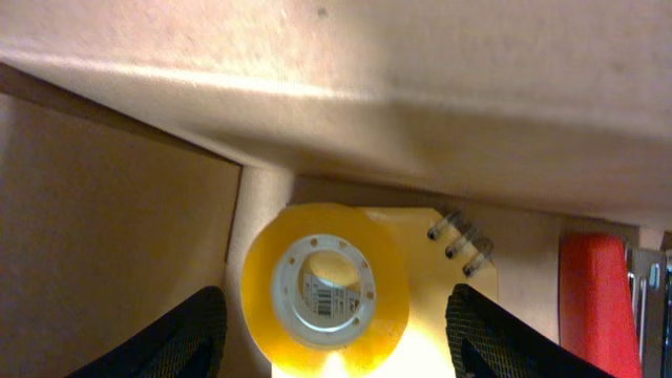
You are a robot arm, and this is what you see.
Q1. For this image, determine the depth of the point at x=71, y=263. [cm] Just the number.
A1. 7.0

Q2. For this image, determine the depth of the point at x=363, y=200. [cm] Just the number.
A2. 13.7

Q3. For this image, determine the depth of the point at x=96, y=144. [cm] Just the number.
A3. 7.1

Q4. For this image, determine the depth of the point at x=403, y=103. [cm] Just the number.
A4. 4.5

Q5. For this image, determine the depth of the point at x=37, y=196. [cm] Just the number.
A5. 6.1

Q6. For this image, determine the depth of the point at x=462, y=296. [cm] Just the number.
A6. 8.6

